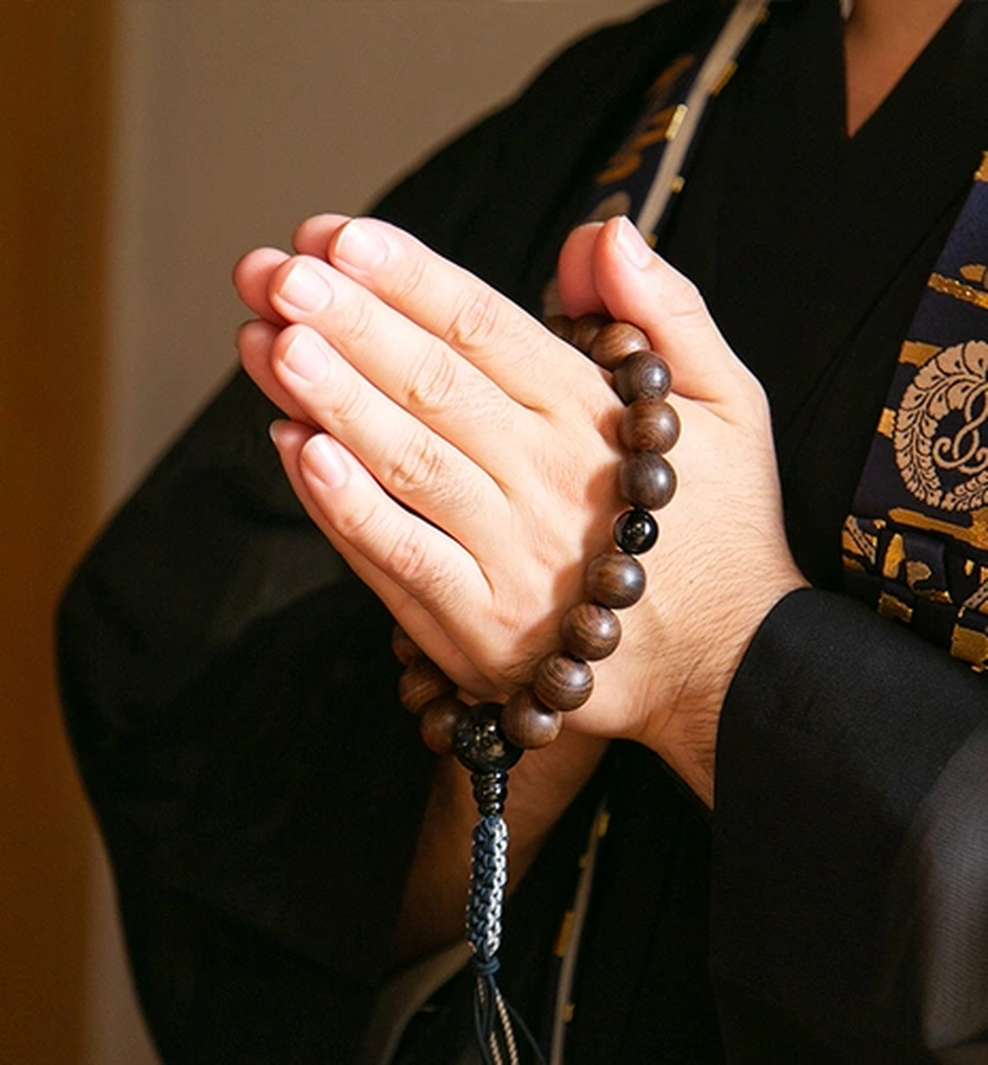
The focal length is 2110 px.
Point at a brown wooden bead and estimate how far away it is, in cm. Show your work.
Location: (616, 343)
Edges: (590, 356), (641, 333)
Apparent size = sqrt((641 - 590)^2 + (356 - 333)^2) = 56 px
Actual size ≈ 1.8 cm
Distance = focal length * actual size / apparent size = 2110 * 1.8 / 56 = 67.8 cm
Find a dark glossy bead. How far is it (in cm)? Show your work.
Location: (484, 742)
Edges: (471, 708), (497, 769)
Apparent size = sqrt((497 - 471)^2 + (769 - 708)^2) = 66 px
Actual size ≈ 2.1 cm
Distance = focal length * actual size / apparent size = 2110 * 2.1 / 66 = 67.1 cm
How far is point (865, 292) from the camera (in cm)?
73.2
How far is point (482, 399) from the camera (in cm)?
64.9
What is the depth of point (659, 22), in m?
0.856
